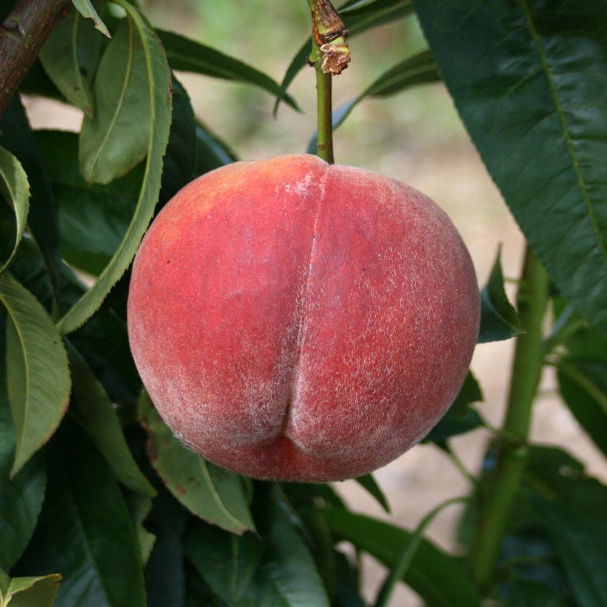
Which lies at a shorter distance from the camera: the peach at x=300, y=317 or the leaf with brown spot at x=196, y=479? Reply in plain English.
That's the peach.

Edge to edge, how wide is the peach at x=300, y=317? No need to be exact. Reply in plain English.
7 centimetres or so.

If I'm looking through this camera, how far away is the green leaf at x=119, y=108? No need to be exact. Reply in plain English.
Estimated at 29 centimetres.

